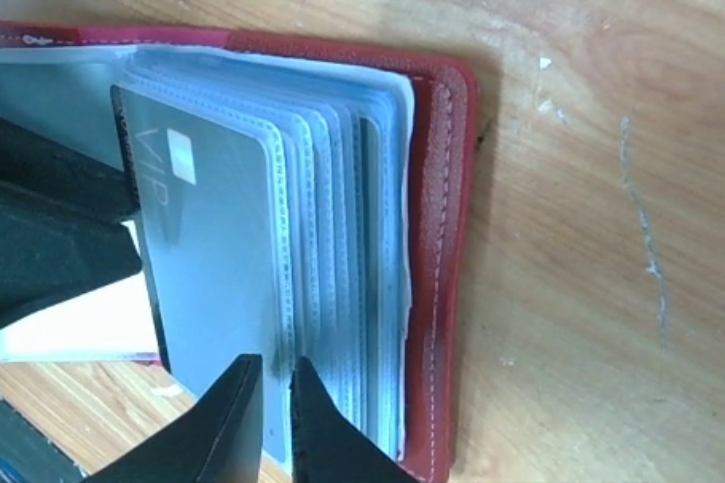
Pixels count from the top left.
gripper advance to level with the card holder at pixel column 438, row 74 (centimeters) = 2.5
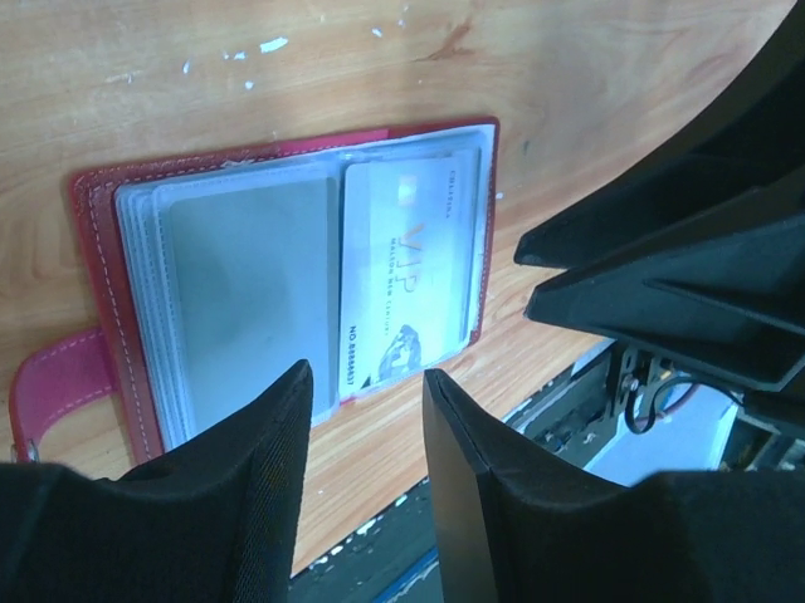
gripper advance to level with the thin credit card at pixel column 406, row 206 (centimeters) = 6.9
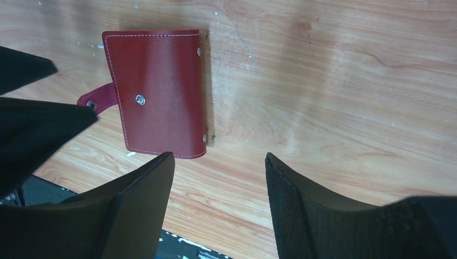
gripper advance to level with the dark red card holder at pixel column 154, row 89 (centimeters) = 6.2
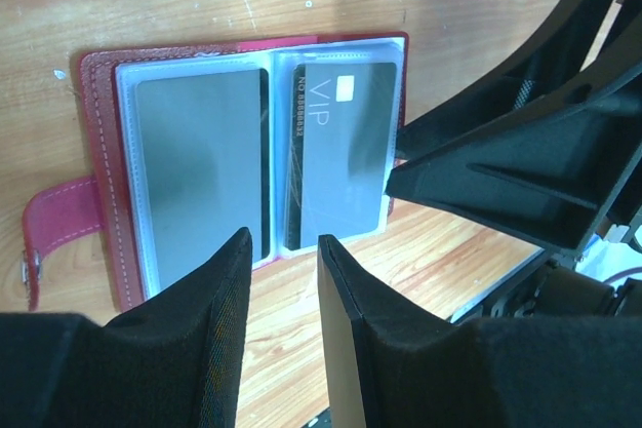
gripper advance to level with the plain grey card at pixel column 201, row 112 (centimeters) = 4.2
